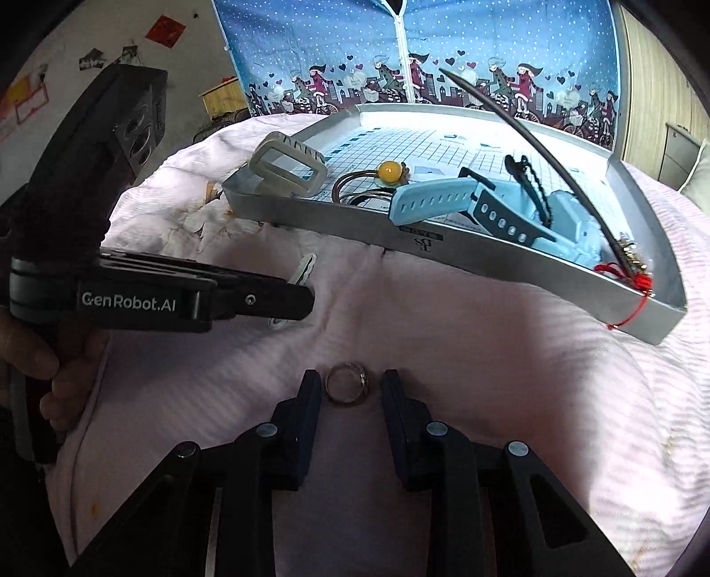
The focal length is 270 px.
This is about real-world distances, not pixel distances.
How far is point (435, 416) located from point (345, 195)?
0.553ft

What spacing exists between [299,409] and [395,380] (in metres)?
0.036

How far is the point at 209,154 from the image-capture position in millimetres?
336

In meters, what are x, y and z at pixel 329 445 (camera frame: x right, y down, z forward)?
(-0.008, 0.048, 0.088)

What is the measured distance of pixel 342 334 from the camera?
0.123 meters

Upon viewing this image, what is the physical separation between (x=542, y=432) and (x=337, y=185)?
0.609 feet

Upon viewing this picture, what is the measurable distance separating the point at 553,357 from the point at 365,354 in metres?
0.079

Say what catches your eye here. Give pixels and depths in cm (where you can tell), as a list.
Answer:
- long black stick (532, 137): 9.2 cm
- red tassel (634, 284)
- small metal ring (346, 384)
- blue watch (448, 195): 11.0 cm

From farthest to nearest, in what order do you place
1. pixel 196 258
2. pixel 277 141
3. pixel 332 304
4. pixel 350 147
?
pixel 350 147, pixel 196 258, pixel 277 141, pixel 332 304

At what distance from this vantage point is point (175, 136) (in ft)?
4.887

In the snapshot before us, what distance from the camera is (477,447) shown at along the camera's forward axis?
0.068m

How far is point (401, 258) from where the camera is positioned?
146 mm

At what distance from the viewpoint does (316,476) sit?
0.080 meters

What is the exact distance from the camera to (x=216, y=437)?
89mm

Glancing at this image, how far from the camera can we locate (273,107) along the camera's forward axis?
0.896 m

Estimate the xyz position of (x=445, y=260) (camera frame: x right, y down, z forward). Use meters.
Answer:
(0.049, -0.025, 0.133)

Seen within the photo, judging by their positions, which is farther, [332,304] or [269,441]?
[332,304]

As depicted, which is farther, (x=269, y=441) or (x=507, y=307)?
(x=507, y=307)
